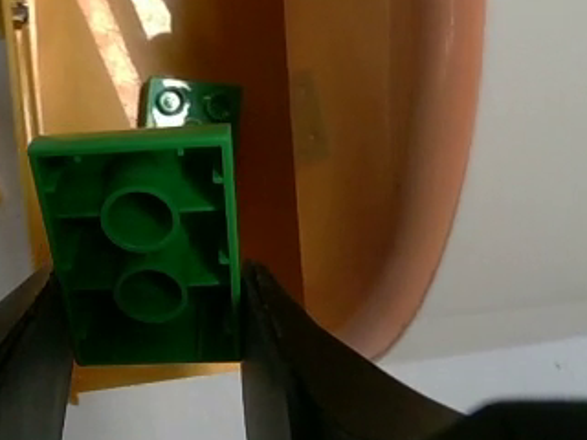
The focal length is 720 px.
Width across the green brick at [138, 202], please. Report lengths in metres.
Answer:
0.032 m
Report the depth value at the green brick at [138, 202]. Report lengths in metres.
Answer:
0.129 m
